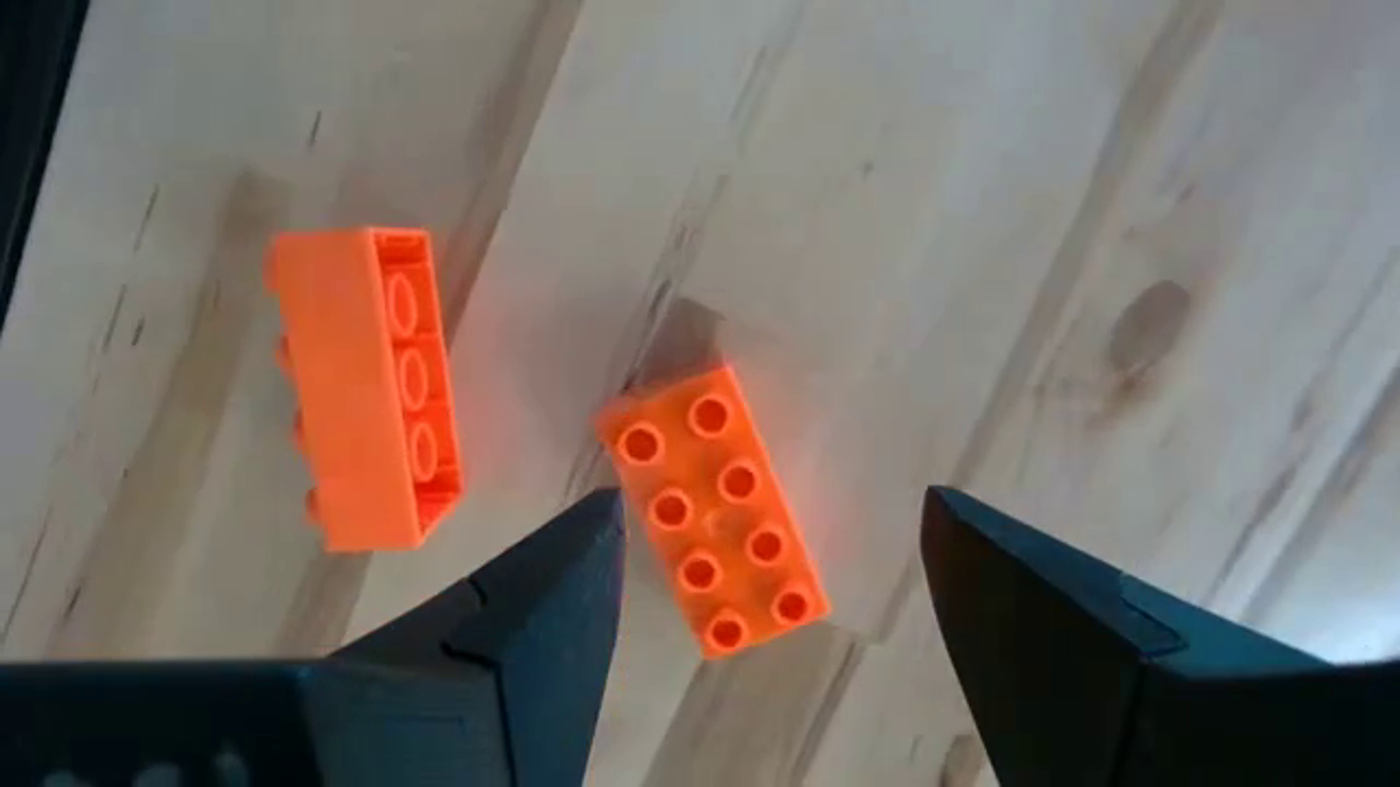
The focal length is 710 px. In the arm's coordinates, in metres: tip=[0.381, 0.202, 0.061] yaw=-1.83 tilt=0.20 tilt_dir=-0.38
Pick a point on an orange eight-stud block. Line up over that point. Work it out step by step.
Orange eight-stud block: at (679, 433)
Where the gripper would land: (755, 447)
Error right in the picture ≈ -0.016 m
Error up in the picture ≈ 0.003 m
Picture right, in the arm's axes = (cos(yaw), sin(yaw)) = (cos(-1.83), sin(-1.83)) = (-0.256, -0.967)
Picture up, in the arm's axes = (-sin(yaw), cos(yaw)) = (0.967, -0.256)
Move = error right × picture right + error up × picture up = -0.016 × (-0.256, -0.967) + 0.003 × (0.967, -0.256) = (0.007, 0.015) m
New position = tip + move = (0.381, 0.202) + (0.007, 0.015) = (0.388, 0.217) m
Distance to move = √(0.007² + 0.015²) = 0.017 m
Lined up already (within 0.02 m)? 0.017 < 0.02, so yes
